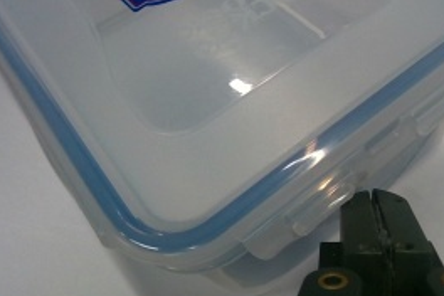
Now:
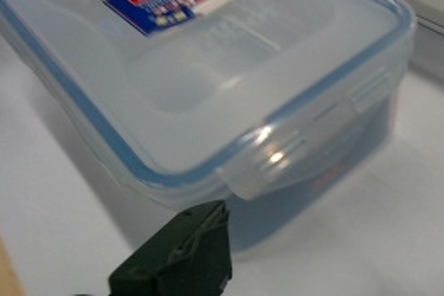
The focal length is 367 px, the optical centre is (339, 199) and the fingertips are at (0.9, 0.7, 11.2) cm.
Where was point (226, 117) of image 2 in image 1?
[246, 142]
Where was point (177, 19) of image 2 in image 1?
out of view
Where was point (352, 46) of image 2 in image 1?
[416, 41]
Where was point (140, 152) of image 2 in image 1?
[125, 190]
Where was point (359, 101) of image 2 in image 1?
[423, 121]
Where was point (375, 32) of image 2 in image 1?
out of view
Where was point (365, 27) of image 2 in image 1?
[436, 11]
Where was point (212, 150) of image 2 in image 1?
[227, 192]
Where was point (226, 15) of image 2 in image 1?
out of view
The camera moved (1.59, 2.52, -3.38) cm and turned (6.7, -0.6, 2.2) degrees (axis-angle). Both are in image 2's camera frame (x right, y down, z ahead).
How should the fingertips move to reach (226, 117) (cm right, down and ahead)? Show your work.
Match in image 1: (246, 142)
Lens distortion: small
With the camera's turn undone = (246, 142) rotated by (-6.7, 0.6, -2.2) degrees = (250, 189)
Disparity in y = 189 - 117 = 72 px
Pixels from centre = 189 - 199 = -10 px
Depth = (focal length * move down - pixels from centre * move ahead) / disparity = (367 * 2.52 - (-10) * (-3.38)) / 72 = (924.84 - 33.8) / 72 = 891.04 / 72 = 12.4 cm
Right of the camera = (x - centre x) * depth / focal length = (226 - 339) * 12.4 / 367 = -3.8 cm
Down from the camera = (y - centre y) * depth / focal length = (117 - 199) * 12.4 / 367 = -2.8 cm
Offset = (right, down, depth) - fingertips = (-3.8, -2.8, 12.4) - (0.9, 0.7, 11.2) = (-4.7, -3.5, 1.2) cm
Between the fingers? no
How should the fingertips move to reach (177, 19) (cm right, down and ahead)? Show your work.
Match in image 1: out of view, so can't triangulate
Depth by eye ≈ 15.8 cm
Right of the camera ≈ -7.0 cm
Down from the camera ≈ -7.9 cm
Offset = (right, down, depth) - fingertips = (-7.0, -7.9, 15.8) - (0.9, 0.7, 11.2) = (-7.9, -8.6, 4.6) cm
Between the fingers? no
